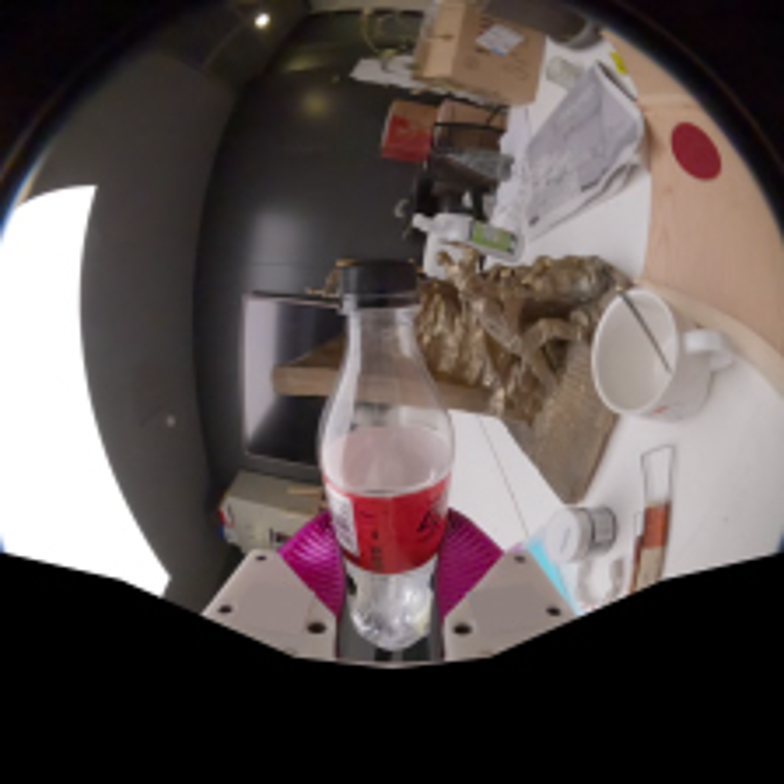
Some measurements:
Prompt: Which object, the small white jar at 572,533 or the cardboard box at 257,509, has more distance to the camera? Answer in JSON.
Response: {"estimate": "cardboard box"}

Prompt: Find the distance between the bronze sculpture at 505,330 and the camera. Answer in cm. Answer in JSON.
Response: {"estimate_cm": 30}

